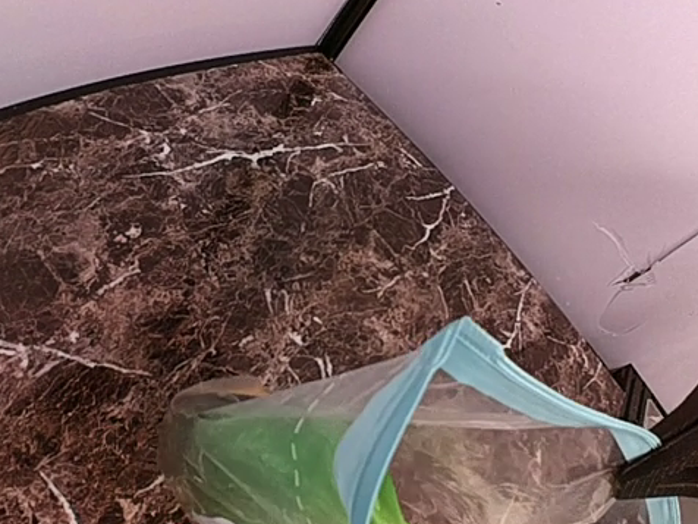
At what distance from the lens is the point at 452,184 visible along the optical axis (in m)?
0.786

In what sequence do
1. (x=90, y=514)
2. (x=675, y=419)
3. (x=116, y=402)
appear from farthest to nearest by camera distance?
(x=116, y=402) > (x=90, y=514) > (x=675, y=419)

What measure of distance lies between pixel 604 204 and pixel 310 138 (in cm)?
42.8

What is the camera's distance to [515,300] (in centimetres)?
63.3

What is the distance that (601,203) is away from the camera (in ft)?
2.186

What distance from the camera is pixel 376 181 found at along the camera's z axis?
2.012ft

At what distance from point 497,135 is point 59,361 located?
645 mm

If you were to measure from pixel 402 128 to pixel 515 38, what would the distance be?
0.237 metres

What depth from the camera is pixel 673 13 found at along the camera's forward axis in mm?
504

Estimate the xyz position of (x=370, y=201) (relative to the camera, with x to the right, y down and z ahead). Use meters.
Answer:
(0.025, -0.070, 0.583)

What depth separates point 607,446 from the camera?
14.4 centimetres

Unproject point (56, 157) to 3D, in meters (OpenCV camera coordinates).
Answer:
(-0.257, -0.095, 0.387)

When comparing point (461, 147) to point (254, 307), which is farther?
point (461, 147)

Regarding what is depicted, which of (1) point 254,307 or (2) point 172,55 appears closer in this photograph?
(1) point 254,307

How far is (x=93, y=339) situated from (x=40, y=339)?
0.039 meters

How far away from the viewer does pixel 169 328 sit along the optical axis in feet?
1.191

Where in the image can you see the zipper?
(537, 398)

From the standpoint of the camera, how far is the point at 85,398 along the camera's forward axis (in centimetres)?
29.8
